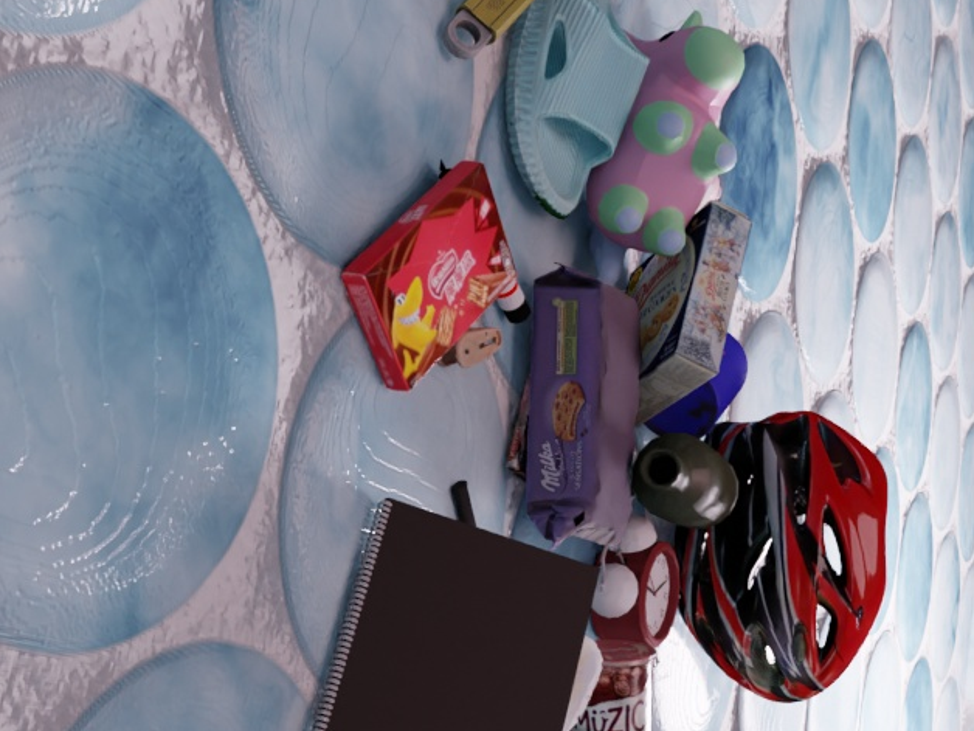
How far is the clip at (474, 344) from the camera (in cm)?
95.7
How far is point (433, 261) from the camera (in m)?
0.888
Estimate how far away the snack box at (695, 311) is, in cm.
114.3
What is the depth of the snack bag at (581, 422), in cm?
105.5
